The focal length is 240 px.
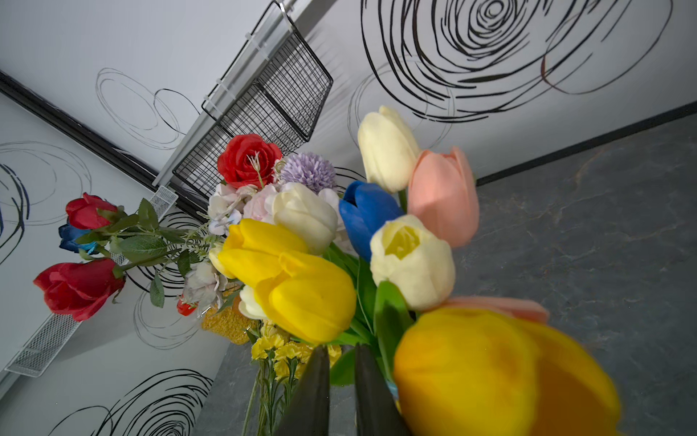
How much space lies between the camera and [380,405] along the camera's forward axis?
6.4 cm

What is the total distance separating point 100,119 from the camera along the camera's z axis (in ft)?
2.114

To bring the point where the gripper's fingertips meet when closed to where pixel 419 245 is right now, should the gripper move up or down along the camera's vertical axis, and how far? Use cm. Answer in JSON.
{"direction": "up", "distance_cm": 4.1}

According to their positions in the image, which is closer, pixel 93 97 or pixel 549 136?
pixel 549 136

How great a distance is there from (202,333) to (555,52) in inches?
40.29

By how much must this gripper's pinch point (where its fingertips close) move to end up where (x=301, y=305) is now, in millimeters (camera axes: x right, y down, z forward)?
(-16, -18, 2)

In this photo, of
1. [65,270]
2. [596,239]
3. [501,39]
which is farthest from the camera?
[501,39]

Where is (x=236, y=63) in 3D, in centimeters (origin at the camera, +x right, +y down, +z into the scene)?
(-17.6, -24.1, 41.1)

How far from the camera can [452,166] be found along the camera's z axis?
0.107 meters

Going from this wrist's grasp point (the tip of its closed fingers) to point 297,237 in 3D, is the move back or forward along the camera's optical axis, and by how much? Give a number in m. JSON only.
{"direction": "forward", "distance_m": 0.041}

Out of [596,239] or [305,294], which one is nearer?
[305,294]

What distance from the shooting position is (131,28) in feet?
1.459

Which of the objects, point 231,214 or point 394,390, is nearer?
point 394,390

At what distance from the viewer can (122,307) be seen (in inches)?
25.69

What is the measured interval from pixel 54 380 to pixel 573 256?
3.309ft

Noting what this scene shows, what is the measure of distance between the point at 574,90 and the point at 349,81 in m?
0.345

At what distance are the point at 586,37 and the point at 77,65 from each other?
92.9cm

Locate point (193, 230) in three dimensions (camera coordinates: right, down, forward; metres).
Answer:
(-0.195, 0.017, 0.321)

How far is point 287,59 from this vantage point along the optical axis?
0.399 metres

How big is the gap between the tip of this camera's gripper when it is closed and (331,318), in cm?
1.4

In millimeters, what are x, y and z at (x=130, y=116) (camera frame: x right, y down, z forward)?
(-531, -236, 615)

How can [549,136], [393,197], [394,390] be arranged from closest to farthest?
1. [394,390]
2. [393,197]
3. [549,136]

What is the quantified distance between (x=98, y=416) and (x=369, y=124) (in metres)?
0.882

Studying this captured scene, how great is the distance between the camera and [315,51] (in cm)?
41.0

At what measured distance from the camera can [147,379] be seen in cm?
65.3

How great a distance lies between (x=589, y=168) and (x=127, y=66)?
860 mm

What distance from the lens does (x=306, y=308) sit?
0.319 ft
